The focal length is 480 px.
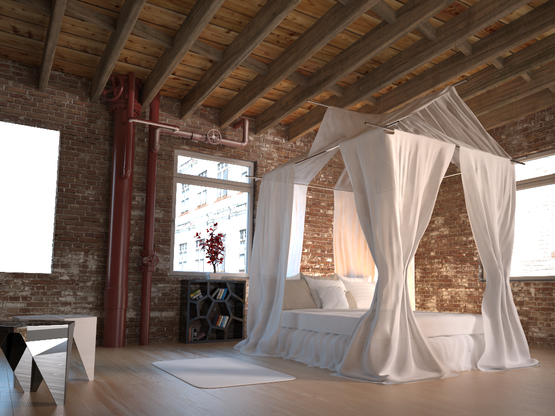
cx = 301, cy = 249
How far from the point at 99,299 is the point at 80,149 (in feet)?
6.23

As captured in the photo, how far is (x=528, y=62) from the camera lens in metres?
5.48

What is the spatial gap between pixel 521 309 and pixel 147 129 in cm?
572

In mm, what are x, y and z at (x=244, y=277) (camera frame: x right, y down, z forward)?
(-852, 427, 7207)

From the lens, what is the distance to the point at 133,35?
516 centimetres

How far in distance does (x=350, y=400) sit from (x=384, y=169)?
1.93 meters

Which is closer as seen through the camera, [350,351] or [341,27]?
[350,351]

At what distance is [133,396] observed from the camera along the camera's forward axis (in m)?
3.15

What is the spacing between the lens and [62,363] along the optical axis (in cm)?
291

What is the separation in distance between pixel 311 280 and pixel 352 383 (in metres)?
2.39

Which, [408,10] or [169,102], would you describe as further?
[169,102]

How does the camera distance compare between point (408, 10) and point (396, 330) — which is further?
point (408, 10)

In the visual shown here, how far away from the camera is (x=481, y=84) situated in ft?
19.7

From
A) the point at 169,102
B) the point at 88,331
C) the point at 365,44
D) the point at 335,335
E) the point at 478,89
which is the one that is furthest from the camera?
the point at 169,102

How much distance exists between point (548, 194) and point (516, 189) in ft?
1.58

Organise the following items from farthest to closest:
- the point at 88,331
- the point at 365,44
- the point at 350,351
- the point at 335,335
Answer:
the point at 365,44, the point at 335,335, the point at 350,351, the point at 88,331

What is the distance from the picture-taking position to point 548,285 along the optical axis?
6374mm

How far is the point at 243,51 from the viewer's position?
5.04 meters

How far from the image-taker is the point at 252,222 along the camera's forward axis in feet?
24.0

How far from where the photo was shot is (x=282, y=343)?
5117 millimetres

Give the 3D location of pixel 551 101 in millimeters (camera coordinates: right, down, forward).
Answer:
(3360, -1998, 6437)

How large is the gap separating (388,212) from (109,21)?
3441 millimetres

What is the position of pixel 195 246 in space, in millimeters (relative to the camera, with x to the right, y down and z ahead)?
(-1504, -37, 6820)
